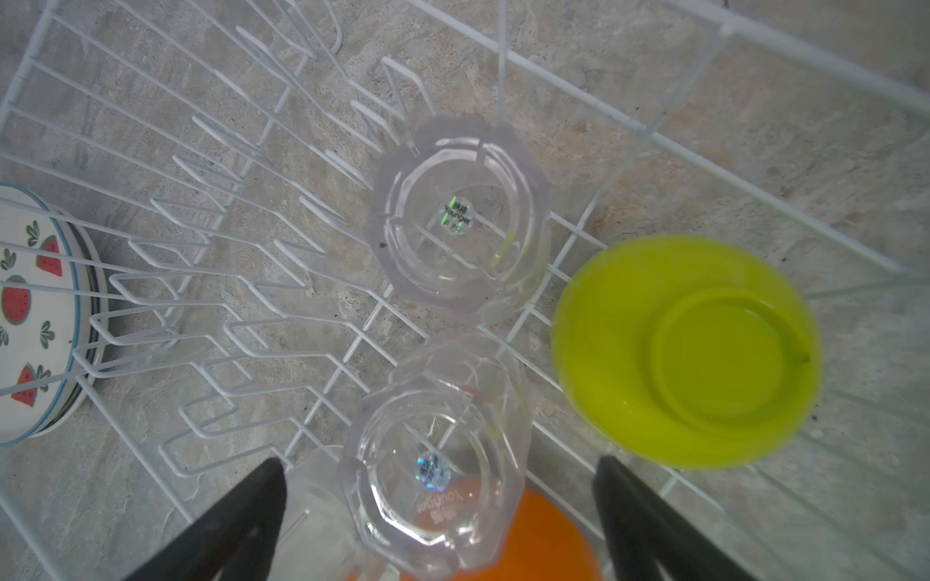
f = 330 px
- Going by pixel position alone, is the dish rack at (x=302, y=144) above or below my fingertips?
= above
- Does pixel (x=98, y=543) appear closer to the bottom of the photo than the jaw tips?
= yes
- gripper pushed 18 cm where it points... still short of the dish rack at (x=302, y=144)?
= yes
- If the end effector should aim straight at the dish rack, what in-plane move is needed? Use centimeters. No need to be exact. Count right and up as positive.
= (-11, +7)
